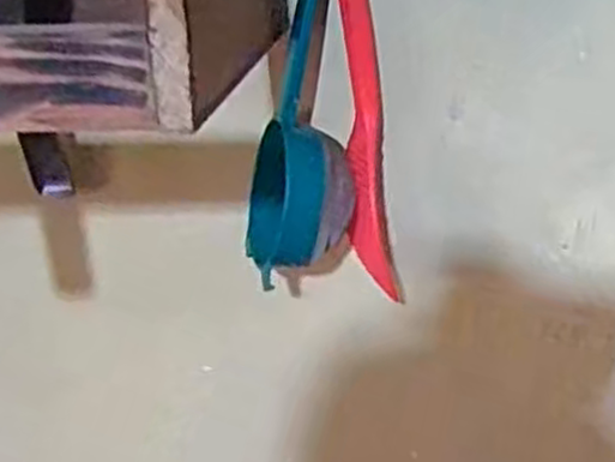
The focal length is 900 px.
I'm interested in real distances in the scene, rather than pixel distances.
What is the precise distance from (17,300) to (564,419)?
1.230ft

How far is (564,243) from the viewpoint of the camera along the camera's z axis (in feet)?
1.769

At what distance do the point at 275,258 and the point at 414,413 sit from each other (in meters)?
0.189

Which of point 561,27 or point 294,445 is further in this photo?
point 294,445

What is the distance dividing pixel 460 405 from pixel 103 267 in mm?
248

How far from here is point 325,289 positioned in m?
0.571

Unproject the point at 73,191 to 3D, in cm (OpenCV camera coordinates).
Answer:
(-13.7, -2.4, 54.7)

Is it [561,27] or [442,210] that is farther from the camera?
[442,210]

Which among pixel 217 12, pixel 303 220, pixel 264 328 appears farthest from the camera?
pixel 264 328

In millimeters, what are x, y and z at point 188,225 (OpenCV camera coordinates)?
(-73, -4, 567)

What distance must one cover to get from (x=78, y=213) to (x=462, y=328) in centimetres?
24.7

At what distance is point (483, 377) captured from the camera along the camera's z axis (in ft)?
1.910

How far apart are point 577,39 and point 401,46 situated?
9.9 cm

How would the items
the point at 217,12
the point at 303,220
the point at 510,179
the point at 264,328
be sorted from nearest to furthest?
the point at 217,12 < the point at 303,220 < the point at 510,179 < the point at 264,328

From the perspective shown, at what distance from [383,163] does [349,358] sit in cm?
13.8

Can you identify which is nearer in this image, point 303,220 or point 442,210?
point 303,220

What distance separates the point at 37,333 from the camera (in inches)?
24.93

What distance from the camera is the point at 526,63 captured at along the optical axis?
0.498 meters

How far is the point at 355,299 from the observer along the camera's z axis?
569 millimetres

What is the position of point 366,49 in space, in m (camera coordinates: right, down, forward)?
(0.032, -0.098, 0.484)

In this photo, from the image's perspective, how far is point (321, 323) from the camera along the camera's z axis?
582 mm

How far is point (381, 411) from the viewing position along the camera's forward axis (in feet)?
1.968

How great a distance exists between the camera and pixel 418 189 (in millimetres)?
536
